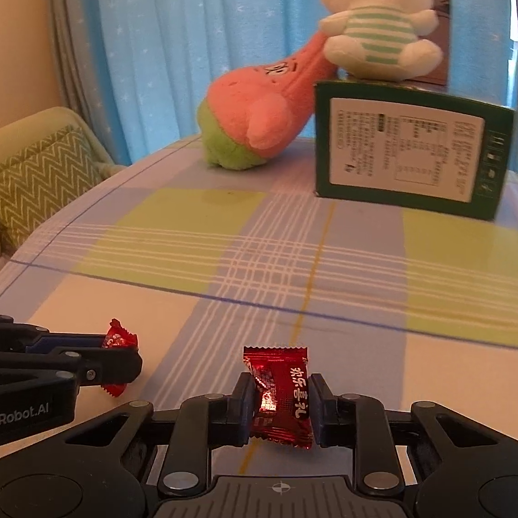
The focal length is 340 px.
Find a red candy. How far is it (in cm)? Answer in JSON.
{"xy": [277, 368], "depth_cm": 14.2}
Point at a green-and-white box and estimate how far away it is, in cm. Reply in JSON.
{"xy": [391, 143], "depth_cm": 29.8}
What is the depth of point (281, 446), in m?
0.16
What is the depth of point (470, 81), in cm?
41.5
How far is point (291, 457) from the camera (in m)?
0.16
